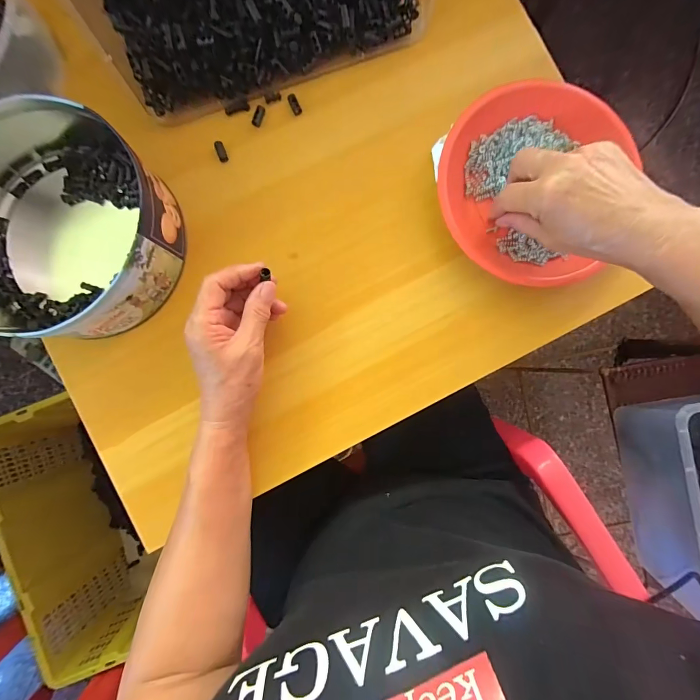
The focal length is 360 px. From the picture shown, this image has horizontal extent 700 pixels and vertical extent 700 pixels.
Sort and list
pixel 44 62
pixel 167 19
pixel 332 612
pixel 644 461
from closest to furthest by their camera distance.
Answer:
pixel 332 612
pixel 167 19
pixel 44 62
pixel 644 461

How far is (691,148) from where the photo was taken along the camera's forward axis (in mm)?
932

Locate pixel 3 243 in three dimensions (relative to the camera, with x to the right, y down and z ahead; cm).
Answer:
(-33.9, -10.4, 34.9)

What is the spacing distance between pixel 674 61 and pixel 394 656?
137.3cm

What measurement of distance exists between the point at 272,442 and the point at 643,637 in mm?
283

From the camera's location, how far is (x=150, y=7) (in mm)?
310

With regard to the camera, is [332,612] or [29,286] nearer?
[332,612]

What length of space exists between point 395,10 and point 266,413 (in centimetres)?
41.3

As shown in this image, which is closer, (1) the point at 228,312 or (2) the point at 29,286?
(1) the point at 228,312

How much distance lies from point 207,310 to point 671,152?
1.261m

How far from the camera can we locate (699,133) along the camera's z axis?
3.008ft

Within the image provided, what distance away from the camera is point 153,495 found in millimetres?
355

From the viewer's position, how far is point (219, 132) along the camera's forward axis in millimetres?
362

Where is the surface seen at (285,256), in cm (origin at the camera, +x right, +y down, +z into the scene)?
(-6.6, -9.6, 36.4)

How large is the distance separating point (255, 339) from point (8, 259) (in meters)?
0.274

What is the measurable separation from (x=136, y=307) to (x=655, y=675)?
40.3 centimetres

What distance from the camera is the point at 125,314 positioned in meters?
0.322

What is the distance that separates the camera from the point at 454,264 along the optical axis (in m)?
0.362

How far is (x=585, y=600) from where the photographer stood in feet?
0.575

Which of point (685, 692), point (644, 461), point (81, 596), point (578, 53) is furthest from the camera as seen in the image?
point (578, 53)

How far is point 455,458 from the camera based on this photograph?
48.9cm

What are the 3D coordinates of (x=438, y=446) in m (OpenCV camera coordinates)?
(0.124, 0.135, 0.497)

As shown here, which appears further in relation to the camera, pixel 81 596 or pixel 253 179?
pixel 81 596
